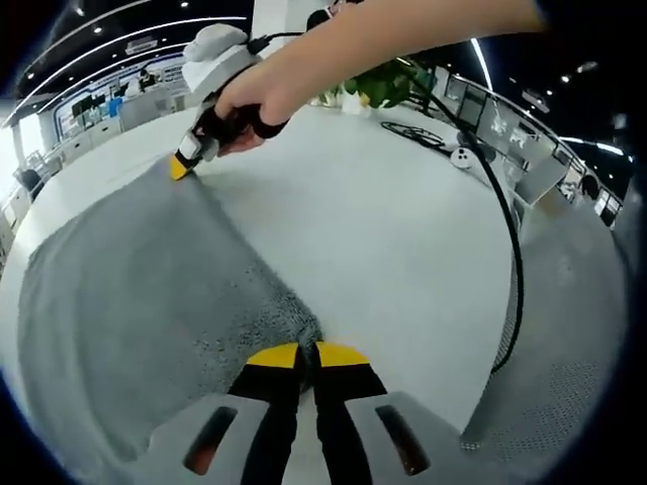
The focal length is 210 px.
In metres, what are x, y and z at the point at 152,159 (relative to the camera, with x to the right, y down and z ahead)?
(-0.324, -0.171, 0.304)

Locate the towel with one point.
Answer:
(130, 284)

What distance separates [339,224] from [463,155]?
0.454 metres

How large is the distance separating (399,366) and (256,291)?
110mm

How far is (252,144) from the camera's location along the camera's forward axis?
8.22 inches

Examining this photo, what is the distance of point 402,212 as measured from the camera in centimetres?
24.2

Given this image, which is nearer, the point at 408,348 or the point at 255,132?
the point at 408,348

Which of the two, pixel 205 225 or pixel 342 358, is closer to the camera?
pixel 342 358

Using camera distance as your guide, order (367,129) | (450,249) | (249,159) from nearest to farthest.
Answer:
1. (450,249)
2. (249,159)
3. (367,129)

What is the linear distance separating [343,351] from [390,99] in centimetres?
74.1

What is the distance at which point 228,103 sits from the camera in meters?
0.147

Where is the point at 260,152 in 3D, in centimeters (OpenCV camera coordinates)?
(-9.3, -15.4, 32.2)

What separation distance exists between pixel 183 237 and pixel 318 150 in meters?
0.274

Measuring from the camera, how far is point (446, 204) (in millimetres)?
278

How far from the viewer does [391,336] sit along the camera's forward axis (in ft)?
0.443

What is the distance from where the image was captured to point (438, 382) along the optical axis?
110 millimetres

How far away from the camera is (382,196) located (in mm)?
261

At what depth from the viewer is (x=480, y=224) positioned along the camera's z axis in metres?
0.259
